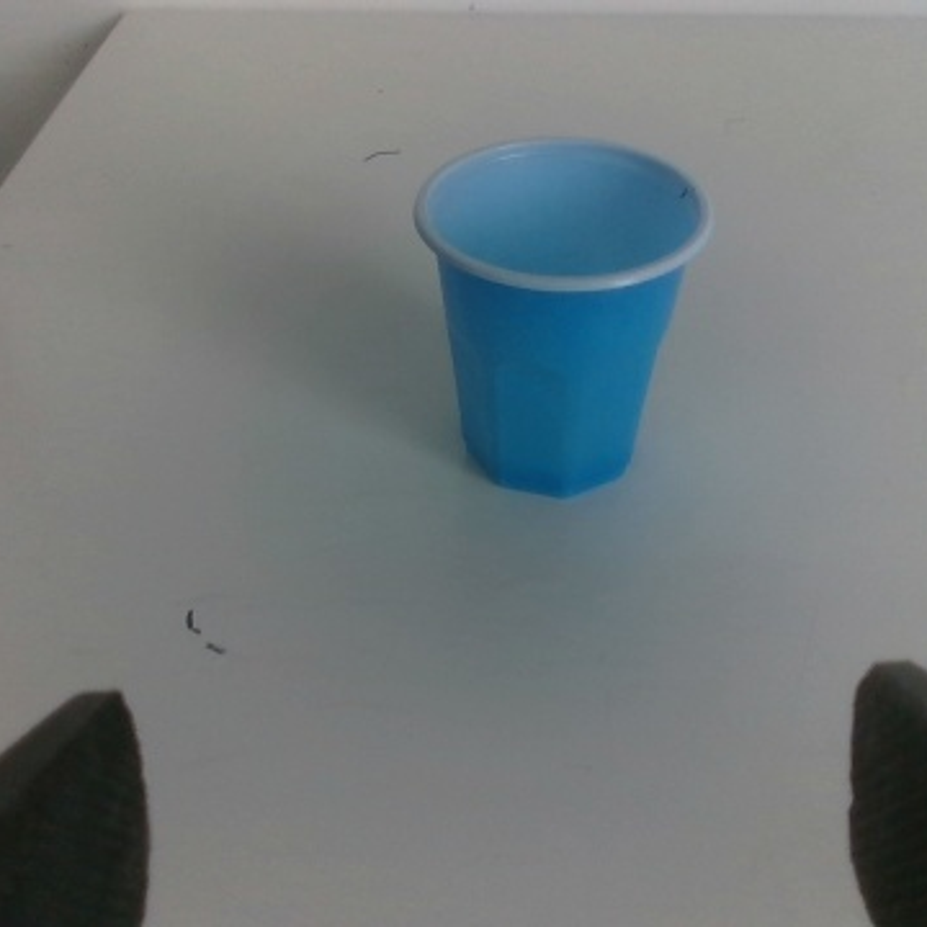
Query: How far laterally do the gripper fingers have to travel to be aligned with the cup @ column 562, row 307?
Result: Approximately 1.8 centimetres to the right.
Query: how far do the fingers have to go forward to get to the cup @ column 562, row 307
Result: 16.4 centimetres more.
